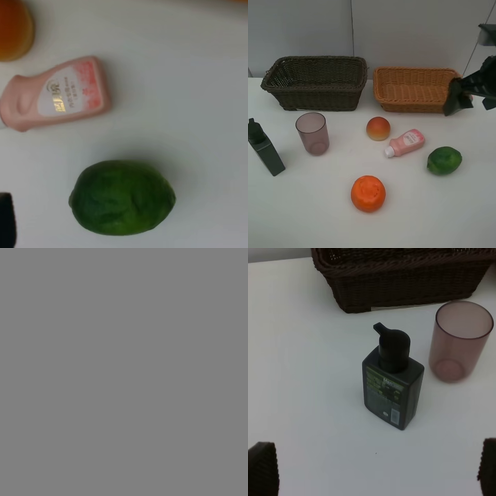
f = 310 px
Does the dark green bottle seen at x=392, y=383 sit on the left-hand side of the gripper in this picture? Return JSON.
Answer: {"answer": false}
